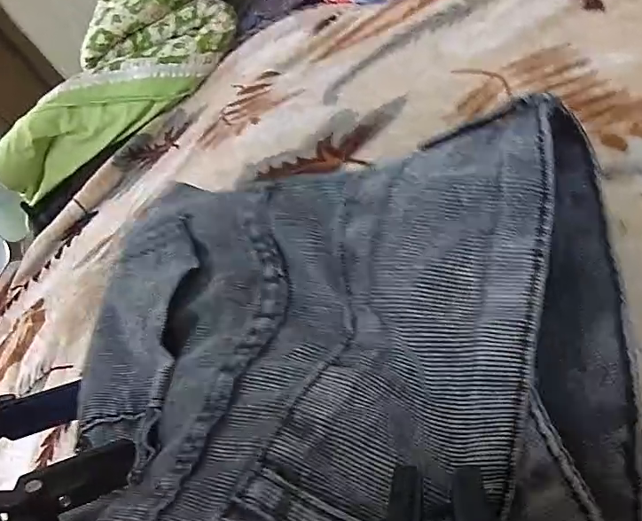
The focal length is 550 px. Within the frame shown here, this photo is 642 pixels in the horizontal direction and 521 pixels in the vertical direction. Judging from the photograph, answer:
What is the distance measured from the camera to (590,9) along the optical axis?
33.6cm

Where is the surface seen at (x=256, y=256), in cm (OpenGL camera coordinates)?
(-2.6, 0.2, -21.8)

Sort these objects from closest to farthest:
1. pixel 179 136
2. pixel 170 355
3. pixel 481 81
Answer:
pixel 170 355 < pixel 481 81 < pixel 179 136

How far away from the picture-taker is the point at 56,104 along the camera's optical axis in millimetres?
709

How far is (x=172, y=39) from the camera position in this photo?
0.722m

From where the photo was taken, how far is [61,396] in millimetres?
248

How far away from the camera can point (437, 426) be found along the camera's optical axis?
0.427ft

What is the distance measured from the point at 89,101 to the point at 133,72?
0.254ft

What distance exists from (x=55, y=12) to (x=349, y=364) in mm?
1452

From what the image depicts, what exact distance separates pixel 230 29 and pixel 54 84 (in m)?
0.769

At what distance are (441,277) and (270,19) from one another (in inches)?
27.16

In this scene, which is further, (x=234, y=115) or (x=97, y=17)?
(x=97, y=17)

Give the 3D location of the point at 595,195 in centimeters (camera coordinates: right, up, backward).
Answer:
(9.3, 2.5, -17.0)

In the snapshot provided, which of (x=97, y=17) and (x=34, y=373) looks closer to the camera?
(x=34, y=373)

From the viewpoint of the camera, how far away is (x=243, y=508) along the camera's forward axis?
13.8 cm

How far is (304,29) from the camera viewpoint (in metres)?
0.667

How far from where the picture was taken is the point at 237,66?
2.305 feet

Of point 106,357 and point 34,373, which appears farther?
point 34,373

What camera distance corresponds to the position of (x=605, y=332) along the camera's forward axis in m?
0.140

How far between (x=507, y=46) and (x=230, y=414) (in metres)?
0.321

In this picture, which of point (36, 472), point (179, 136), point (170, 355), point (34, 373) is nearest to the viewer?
point (36, 472)

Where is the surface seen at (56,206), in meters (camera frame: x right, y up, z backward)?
(-0.393, 0.088, -0.738)

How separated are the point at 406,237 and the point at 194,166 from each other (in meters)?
0.407
